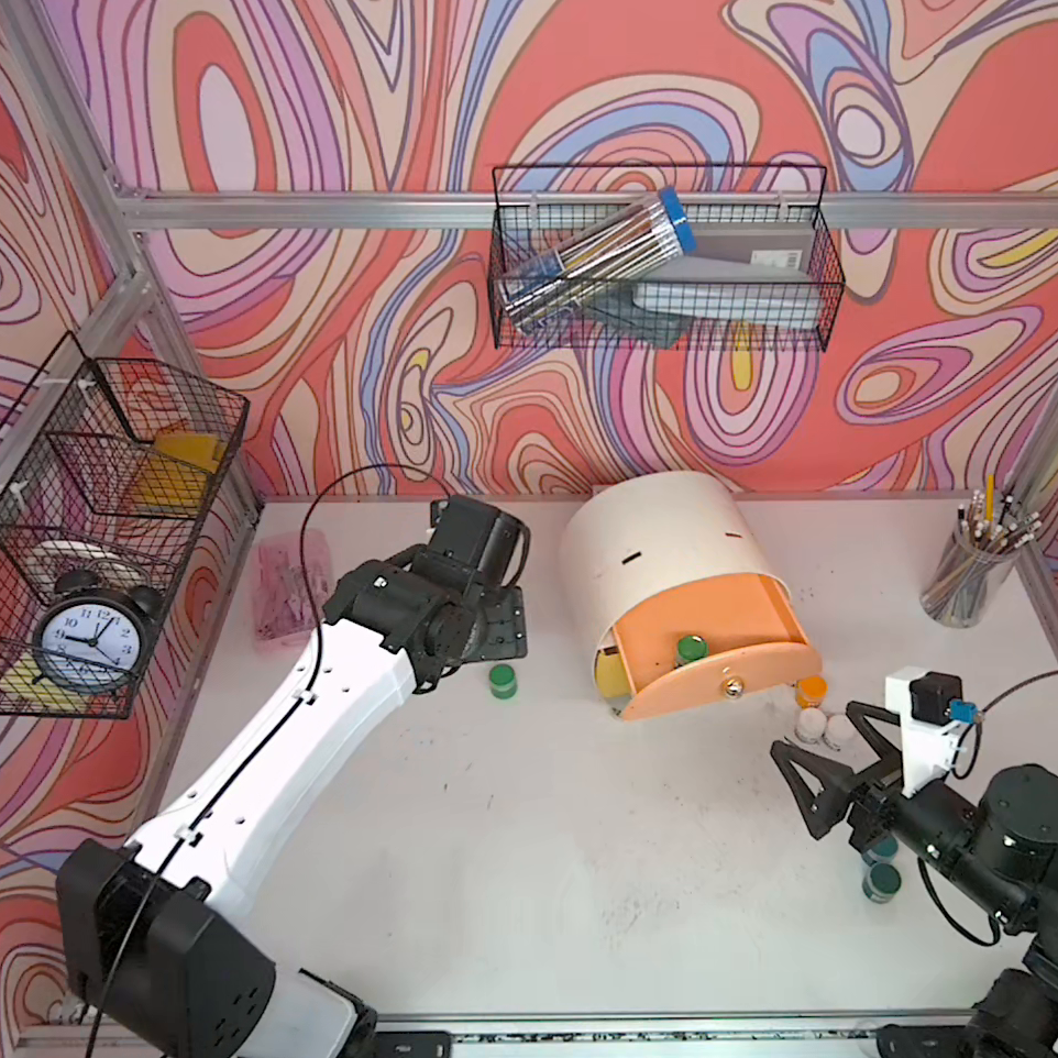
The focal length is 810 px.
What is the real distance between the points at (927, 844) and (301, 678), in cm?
46.1
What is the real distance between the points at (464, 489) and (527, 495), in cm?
9.7
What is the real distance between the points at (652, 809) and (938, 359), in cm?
71.2
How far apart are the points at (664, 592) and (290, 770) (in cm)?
43.3
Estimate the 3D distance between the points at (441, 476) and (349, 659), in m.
0.75
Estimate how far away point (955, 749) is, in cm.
59.4
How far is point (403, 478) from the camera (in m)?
1.24
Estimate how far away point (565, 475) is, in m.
1.24
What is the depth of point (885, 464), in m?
1.23
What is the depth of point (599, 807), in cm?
91.8
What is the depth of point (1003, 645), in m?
1.07
